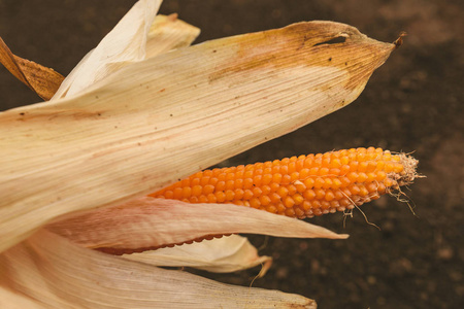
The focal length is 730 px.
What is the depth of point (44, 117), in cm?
34.9
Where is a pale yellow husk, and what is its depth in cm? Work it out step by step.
Location: (176, 224)
Edge pixels: (46, 226), (345, 236)
Apparent span = √((345 - 46)² + (236 - 226)²) = 299 px
Physical span ≈ 15.1 cm
Distance = focal length × physical span / apparent span = 730 × 15.1 / 299 = 36.9 cm
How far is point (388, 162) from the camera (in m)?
0.377
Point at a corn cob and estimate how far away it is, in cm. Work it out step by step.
Location: (300, 182)
Edge pixels: (150, 195), (416, 174)
Apparent span = √((416 - 150)² + (195 - 174)²) = 267 px
Physical span ≈ 14.0 cm
Distance = focal length × physical span / apparent span = 730 × 14.0 / 267 = 38.3 cm
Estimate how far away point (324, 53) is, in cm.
37.4
